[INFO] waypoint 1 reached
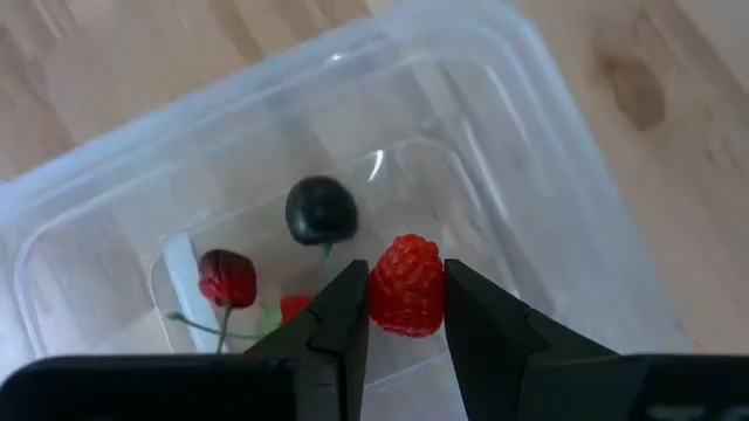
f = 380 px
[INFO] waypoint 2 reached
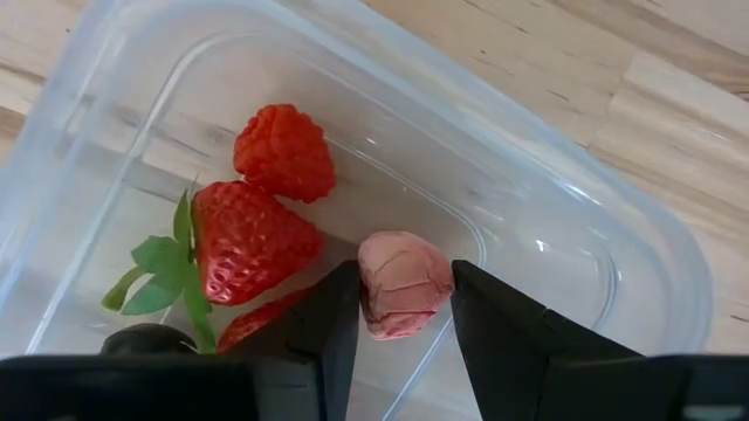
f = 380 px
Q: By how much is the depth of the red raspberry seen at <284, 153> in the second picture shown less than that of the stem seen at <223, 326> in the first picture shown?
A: 0.047 meters
